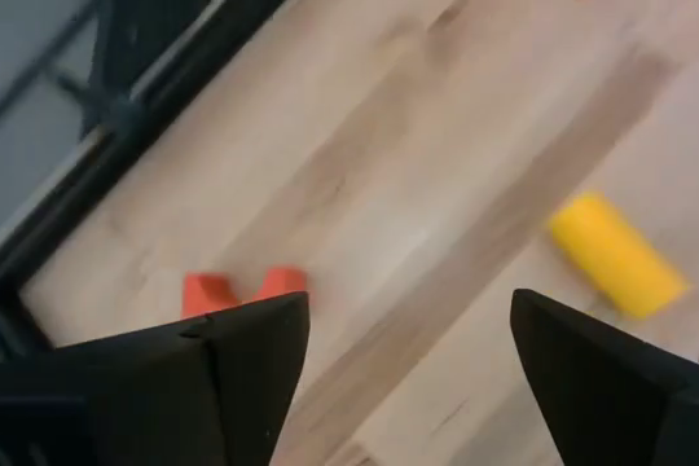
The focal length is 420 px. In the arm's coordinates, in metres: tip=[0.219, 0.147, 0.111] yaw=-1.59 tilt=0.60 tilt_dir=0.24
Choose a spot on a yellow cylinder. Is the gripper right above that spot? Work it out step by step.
Yellow cylinder: at (601, 241)
Where the gripper would land: (429, 322)
Error right in the image ≈ 0.081 m
Error up in the image ≈ 0.036 m
Image right, in the arm's axes = (cos(yaw), sin(yaw)) = (cos(-1.59), sin(-1.59)) = (-0.019, -1.000)
Image up, in the arm's axes = (-sin(yaw), cos(yaw)) = (1.000, -0.019)
Move = error right × image right + error up × image up = 0.081 × (-0.019, -1.000) + 0.036 × (1.000, -0.019) = (0.034, -0.082) m
Target = tip + move = (0.219, 0.147) + (0.034, -0.082) = (0.253, 0.065) m
Distance to move = √(0.034² + (-0.082)²) = 0.089 m
Lined up (within 0.02 m)? 0.089 ≥ 0.02, so no
